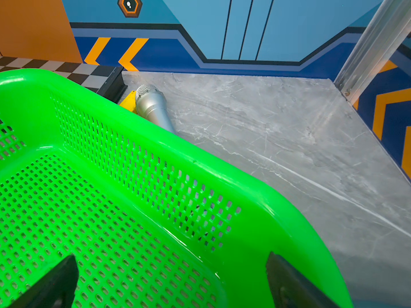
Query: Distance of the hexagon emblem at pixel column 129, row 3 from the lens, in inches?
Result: 13.8 in
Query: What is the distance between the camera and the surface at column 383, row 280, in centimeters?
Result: 21.0 cm
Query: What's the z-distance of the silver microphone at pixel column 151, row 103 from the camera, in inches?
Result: 11.0 in
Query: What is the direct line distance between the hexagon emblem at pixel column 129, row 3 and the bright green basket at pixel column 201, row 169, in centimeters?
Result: 37.1 cm
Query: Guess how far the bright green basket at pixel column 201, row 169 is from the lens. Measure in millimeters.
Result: 152 mm
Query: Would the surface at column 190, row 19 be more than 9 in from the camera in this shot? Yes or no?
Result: yes
